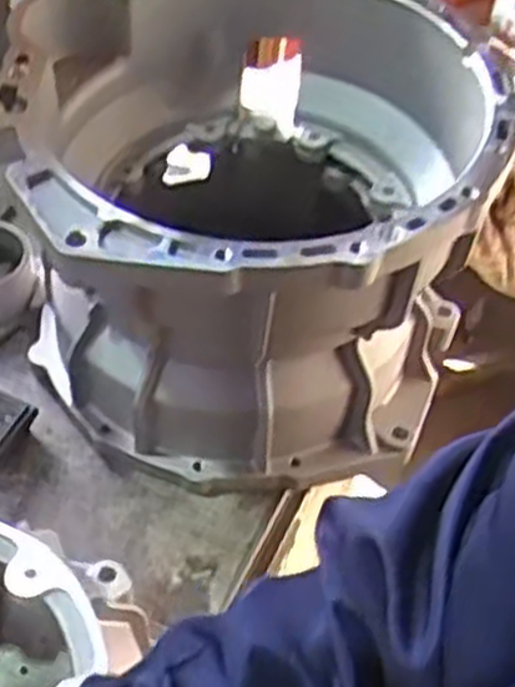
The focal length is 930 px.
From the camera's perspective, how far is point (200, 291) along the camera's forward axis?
529 millimetres

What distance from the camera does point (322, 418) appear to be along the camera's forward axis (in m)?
0.703

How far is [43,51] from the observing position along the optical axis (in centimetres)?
65.9

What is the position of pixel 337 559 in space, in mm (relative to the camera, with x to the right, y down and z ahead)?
(31, 85, 367)

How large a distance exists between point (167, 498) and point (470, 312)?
136.7 centimetres

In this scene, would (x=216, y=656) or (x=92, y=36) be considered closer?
(x=216, y=656)

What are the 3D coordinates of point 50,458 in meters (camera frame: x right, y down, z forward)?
(-0.165, 0.092, 0.728)

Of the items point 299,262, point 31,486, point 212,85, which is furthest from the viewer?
point 212,85

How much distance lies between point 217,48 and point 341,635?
0.540 m

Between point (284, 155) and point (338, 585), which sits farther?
point (284, 155)

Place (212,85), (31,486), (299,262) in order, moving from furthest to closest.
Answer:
1. (212,85)
2. (31,486)
3. (299,262)

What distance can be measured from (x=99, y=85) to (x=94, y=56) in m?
0.031

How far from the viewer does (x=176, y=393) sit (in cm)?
66.9

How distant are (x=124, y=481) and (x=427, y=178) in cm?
32.0

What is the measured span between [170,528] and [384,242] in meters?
0.281

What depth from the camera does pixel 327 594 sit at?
368 millimetres

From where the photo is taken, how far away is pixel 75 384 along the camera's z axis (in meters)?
0.729

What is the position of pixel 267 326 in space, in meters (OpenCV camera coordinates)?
(0.005, -0.009, 0.564)

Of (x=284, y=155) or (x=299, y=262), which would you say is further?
(x=284, y=155)

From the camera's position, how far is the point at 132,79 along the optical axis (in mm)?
725

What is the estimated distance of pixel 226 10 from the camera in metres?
0.754

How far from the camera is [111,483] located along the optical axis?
71.7cm
